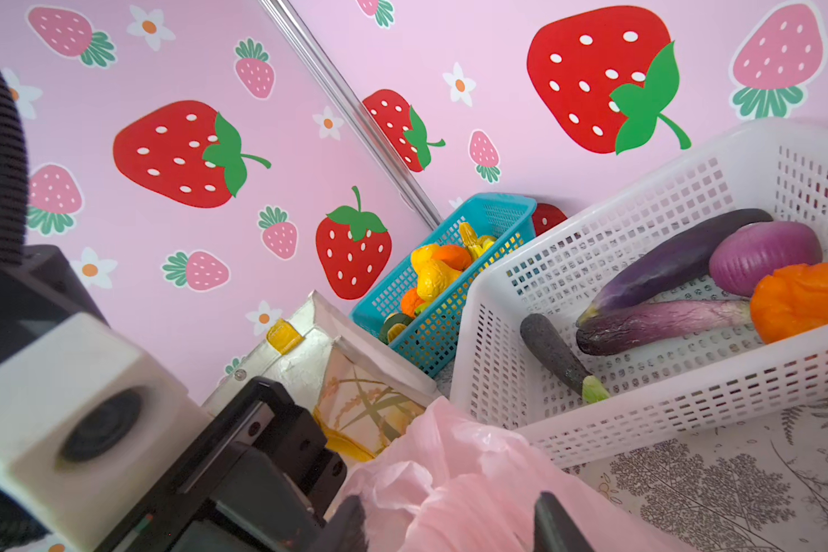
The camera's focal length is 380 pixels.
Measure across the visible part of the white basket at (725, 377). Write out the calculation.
Actual size ≈ 25.3 cm
Opposite edges: (681, 156), (752, 417)
Size in pixels = sqrt((752 - 681)^2 + (417 - 156)^2) = 270 px
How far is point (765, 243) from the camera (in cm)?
30.2
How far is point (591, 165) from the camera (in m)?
0.55
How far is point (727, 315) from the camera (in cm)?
32.9
